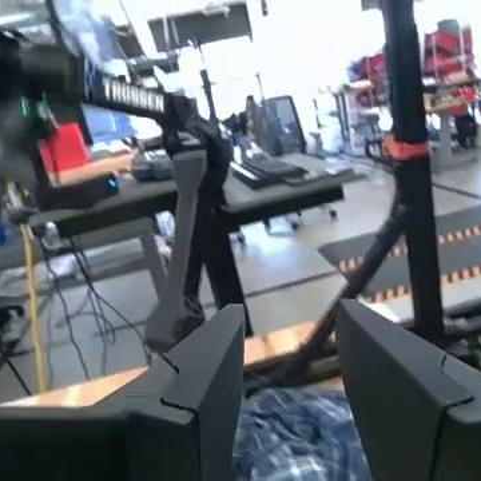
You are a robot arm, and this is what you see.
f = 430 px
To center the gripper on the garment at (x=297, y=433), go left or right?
right
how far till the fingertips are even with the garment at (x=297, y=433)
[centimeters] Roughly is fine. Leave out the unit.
24
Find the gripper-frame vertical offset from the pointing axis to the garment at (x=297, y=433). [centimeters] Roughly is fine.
27 down
